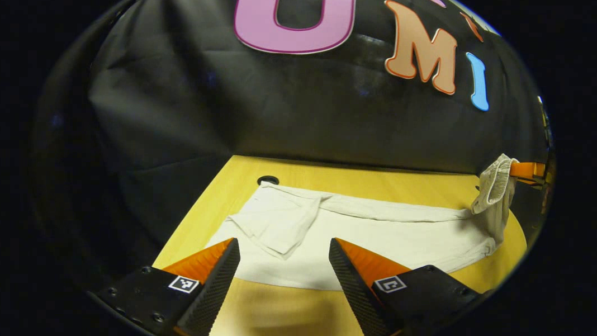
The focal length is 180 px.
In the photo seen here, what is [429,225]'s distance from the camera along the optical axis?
0.631 feet

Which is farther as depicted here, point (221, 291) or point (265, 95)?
point (265, 95)

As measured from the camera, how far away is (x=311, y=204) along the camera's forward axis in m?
0.219

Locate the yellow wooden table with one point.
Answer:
[276, 330]

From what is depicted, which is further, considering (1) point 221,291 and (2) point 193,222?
(2) point 193,222

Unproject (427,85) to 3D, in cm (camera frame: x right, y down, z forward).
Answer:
(21.7, -15.2, 20.9)

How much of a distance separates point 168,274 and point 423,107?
1.255 ft

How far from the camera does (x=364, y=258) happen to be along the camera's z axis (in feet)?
0.336

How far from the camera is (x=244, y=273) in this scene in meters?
0.128

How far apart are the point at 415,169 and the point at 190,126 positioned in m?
0.443

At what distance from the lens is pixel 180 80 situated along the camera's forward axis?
195 millimetres

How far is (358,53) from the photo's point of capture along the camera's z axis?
7.39 inches

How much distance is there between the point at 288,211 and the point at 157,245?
33.9 centimetres

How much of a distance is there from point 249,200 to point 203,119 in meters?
0.166

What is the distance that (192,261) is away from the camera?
87 millimetres

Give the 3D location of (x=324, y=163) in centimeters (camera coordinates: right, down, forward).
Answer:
(4.8, -0.9, 32.5)

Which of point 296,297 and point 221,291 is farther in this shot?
point 296,297

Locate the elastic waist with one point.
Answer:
[494, 184]

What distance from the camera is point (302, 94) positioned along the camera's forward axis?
0.235m
